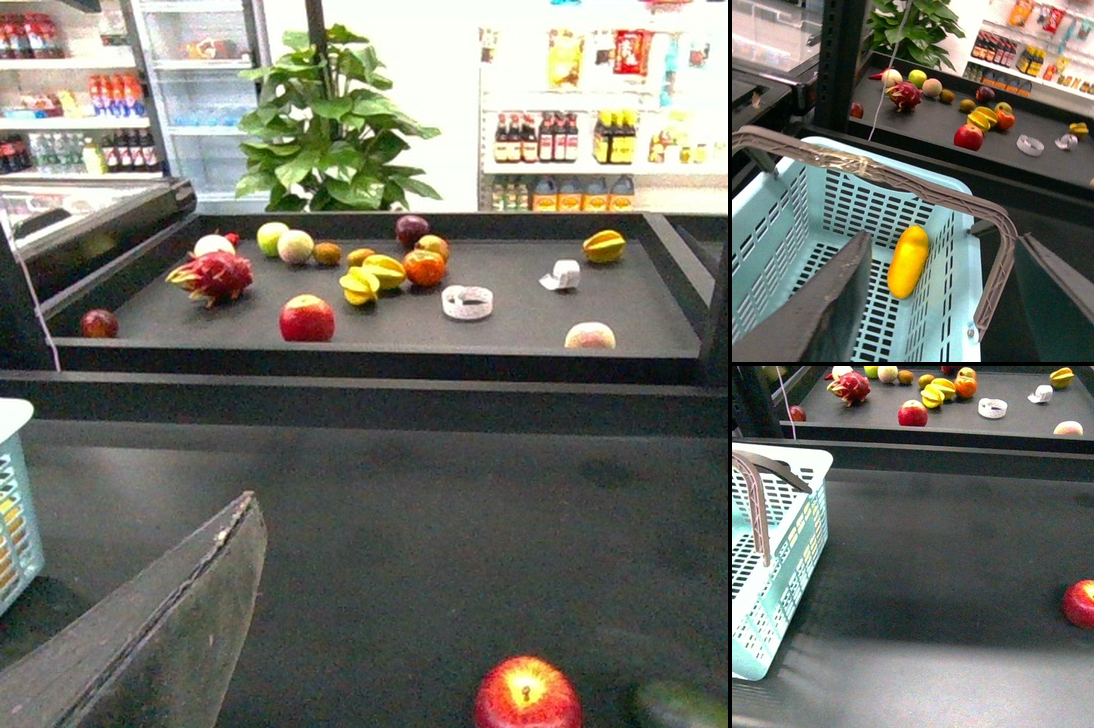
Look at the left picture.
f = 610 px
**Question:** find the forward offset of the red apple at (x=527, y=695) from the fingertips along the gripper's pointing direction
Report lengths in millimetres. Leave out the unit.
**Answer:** 189

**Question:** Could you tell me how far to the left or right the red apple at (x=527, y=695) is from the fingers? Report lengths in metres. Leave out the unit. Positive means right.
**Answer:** 0.048

